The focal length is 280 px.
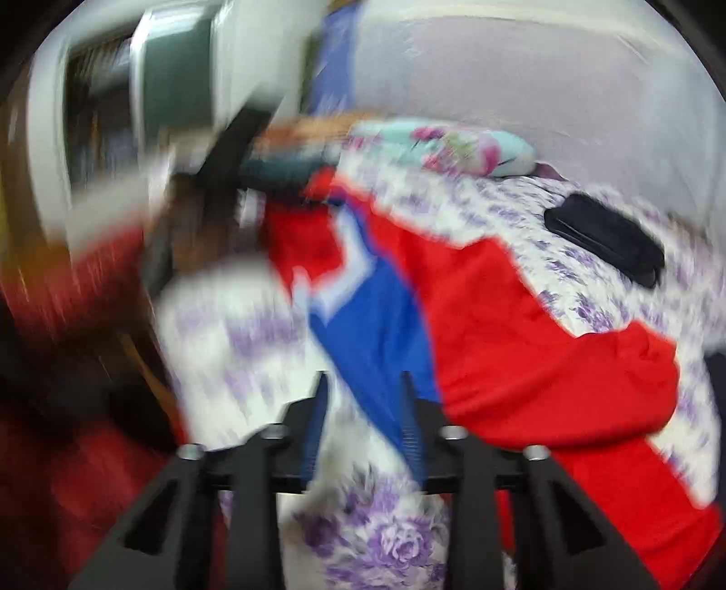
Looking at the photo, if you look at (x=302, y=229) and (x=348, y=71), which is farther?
(x=348, y=71)

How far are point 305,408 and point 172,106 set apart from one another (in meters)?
2.00

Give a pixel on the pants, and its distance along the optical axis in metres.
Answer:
(522, 344), 0.174 metres

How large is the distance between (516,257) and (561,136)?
67.7 cm

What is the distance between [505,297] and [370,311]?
11.3 centimetres

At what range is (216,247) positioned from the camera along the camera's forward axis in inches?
9.25

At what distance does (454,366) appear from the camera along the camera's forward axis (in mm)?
159

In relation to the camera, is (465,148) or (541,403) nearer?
(541,403)

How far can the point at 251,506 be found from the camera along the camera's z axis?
1.89 inches

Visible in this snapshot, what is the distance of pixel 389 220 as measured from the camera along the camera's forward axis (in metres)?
0.30

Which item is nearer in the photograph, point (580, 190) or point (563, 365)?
point (563, 365)

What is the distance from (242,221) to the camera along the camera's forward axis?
30.7 centimetres

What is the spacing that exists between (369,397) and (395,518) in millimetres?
63

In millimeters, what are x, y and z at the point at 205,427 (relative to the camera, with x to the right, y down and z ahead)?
(-82, 61, 117)

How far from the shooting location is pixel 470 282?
0.682ft

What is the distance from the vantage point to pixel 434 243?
279mm

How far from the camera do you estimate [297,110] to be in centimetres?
150.1

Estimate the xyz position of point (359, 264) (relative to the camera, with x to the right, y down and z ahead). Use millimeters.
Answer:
(-5, -37, 231)
